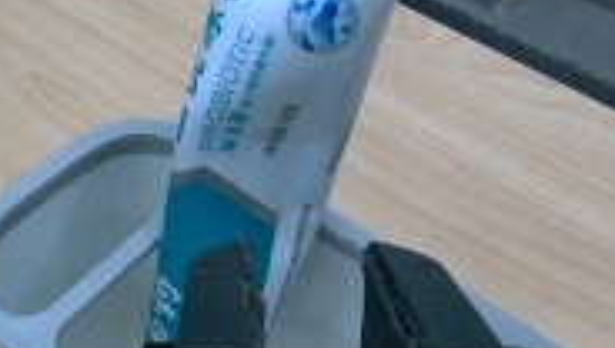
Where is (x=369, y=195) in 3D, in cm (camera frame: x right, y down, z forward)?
(2.8, 1.1, 34.1)

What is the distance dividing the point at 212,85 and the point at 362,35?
0.031m

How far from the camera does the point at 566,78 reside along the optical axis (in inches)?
53.89

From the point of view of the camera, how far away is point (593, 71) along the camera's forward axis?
1.389 meters

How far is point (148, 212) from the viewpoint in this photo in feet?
0.692

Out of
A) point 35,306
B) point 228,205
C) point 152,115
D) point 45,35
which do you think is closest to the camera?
point 228,205

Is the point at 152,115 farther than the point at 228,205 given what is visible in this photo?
Yes

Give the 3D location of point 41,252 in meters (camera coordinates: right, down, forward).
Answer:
(-0.072, 0.021, 0.191)

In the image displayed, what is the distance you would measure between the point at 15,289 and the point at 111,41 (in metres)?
0.237

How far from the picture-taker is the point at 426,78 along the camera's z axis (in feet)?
1.317

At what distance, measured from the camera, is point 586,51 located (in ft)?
4.663

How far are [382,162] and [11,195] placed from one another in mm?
209

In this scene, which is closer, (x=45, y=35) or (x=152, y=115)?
(x=152, y=115)

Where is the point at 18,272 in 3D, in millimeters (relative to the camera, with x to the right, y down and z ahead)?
(-76, 26, 184)

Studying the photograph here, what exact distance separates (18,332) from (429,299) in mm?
104

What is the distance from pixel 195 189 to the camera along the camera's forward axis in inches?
6.22

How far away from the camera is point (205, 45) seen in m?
0.147

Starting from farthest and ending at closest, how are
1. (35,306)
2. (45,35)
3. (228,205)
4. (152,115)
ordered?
(45,35)
(152,115)
(35,306)
(228,205)

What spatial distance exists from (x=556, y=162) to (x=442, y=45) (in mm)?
97

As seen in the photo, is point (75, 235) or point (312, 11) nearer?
point (312, 11)

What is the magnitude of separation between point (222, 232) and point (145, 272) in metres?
0.029

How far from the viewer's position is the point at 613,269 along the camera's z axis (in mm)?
326

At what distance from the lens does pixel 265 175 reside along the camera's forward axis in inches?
6.37
